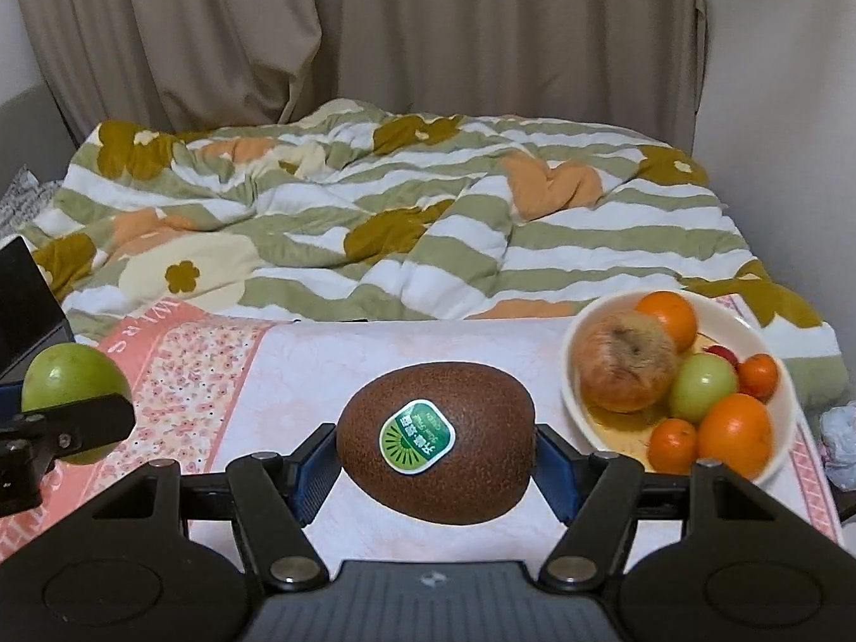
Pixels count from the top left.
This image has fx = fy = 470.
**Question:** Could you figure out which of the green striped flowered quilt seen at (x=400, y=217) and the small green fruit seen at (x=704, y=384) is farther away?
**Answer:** Looks like the green striped flowered quilt.

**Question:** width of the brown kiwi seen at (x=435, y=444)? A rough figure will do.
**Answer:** I'd put it at 5 cm.

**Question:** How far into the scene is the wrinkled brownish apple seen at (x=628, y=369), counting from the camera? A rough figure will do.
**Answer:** Its depth is about 29 cm.

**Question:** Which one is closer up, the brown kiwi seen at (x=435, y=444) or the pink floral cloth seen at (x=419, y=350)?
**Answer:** The brown kiwi is closer to the camera.

